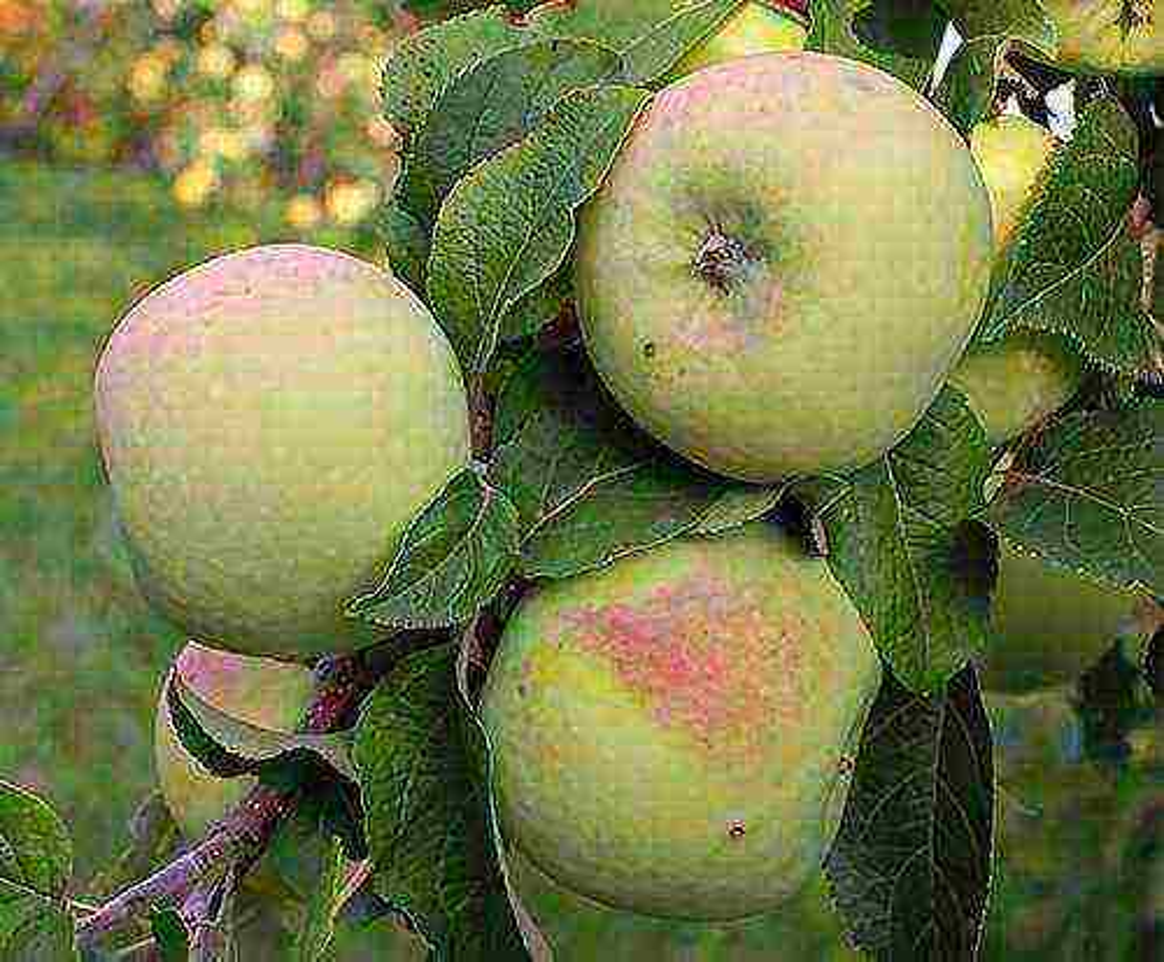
Guess how far the green leaf at pixel (431, 814) is from the lens. Measure in millimetres. Roughly is fine. Digits only.
565
Give me the depth of the point at (641, 385). Measure in millimetres. Roughly is fine. Digits only.
556
I'd like the distance from the camera to the green apple at pixel (785, 264). Measure in millimetres. Roughly is fine. Digits only.
549
